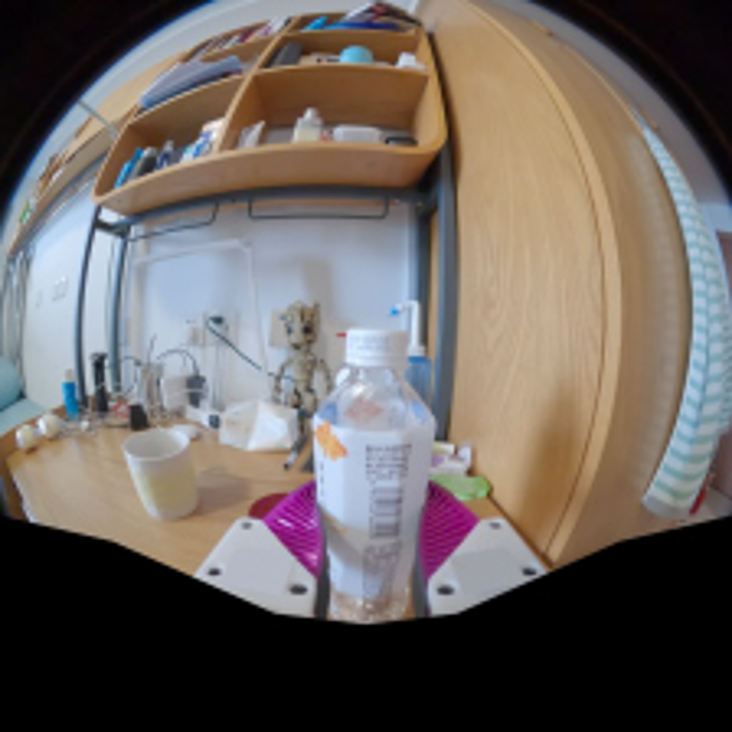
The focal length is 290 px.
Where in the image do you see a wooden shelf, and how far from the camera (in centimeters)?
(279, 148), 34.9 centimeters

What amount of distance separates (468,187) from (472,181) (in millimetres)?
15

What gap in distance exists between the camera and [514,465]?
0.280m

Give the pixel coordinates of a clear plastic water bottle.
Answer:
(370, 459)

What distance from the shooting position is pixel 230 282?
615 mm

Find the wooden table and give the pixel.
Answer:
(83, 498)

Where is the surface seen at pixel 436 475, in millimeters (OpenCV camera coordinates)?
(95, 154, 368)

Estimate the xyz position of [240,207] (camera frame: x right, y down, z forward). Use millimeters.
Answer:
(-323, -397, 590)

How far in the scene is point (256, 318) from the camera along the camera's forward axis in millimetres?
578

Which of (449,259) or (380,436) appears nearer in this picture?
(380,436)

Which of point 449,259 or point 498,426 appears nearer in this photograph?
point 498,426

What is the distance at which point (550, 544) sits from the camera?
186mm

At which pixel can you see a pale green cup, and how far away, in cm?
[161, 472], 20.8 cm

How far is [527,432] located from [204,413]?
0.567 m

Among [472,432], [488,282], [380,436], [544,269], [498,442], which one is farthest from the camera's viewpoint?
[472,432]

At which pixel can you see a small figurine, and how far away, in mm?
(299, 348), 500 mm

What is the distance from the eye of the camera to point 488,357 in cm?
36.2

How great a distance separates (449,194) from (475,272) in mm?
171

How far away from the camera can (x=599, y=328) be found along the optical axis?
0.167m

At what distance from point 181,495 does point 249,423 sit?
21.6 centimetres

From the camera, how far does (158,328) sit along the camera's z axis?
608mm

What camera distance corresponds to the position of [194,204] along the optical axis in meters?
0.467
